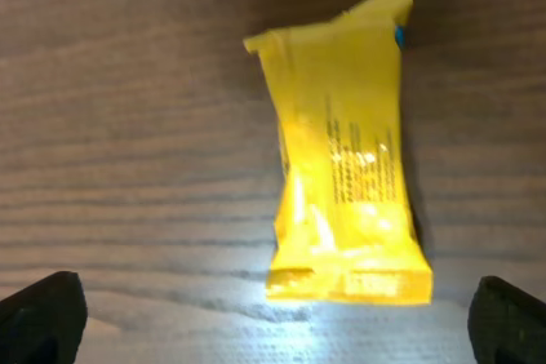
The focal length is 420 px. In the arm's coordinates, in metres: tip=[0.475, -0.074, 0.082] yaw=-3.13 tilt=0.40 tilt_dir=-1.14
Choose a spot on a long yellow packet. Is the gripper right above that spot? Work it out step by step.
Long yellow packet: at (350, 258)
Where the gripper would land: (300, 222)
Error right in the image ≈ 0.018 m
Error up in the image ≈ -0.014 m
Image right, in the arm's axes = (cos(yaw), sin(yaw)) = (cos(-3.13), sin(-3.13)) = (-1.000, -0.012)
Image up, in the arm's axes = (-sin(yaw), cos(yaw)) = (0.012, -1.000)
Move = error right · image right + error up · image up = 0.018 · (-1.000, -0.012) + (-0.014) · (0.012, -1.000) = (-0.018, 0.014) m
New position = tip + move = (0.475, -0.074) + (-0.018, 0.014) = (0.457, -0.060) m
Distance to move = √((-0.018)² + 0.014²) = 0.023 m
Lined up (within 0.02 m)? 0.023 ≥ 0.02, so no
